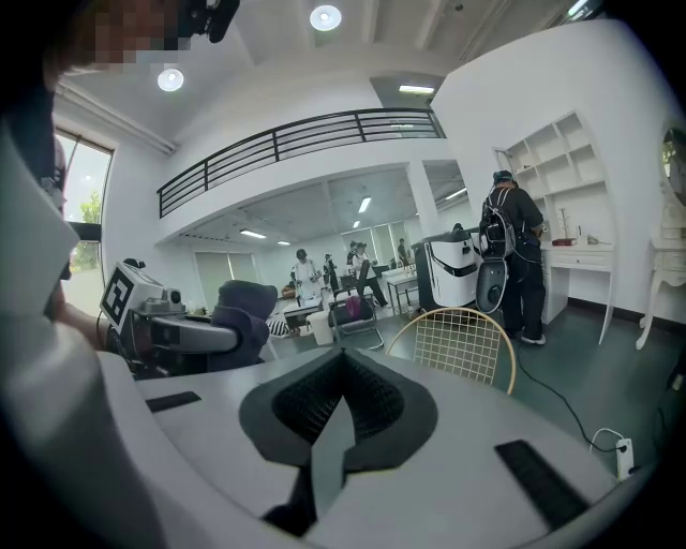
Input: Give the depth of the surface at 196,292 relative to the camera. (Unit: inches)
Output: 135.6 inches.
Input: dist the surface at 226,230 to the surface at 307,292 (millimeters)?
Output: 3212 millimeters.
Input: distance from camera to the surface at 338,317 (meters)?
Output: 1.644 meters.
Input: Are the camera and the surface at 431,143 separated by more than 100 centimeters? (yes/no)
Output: Yes.
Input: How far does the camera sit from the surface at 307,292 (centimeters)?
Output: 291.9 centimeters.
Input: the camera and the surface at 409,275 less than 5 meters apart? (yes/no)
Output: Yes.
